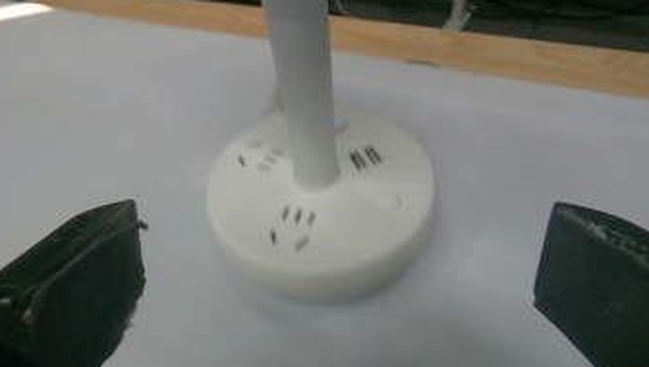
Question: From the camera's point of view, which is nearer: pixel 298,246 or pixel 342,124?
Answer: pixel 298,246

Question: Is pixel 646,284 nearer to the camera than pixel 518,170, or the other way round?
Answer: pixel 646,284

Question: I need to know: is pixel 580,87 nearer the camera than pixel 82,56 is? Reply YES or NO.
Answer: YES

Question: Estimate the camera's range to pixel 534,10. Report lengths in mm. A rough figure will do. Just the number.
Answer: 1628

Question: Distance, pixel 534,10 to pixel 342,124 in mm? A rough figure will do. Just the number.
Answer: 1700

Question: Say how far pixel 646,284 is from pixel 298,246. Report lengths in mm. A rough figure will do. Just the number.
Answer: 131

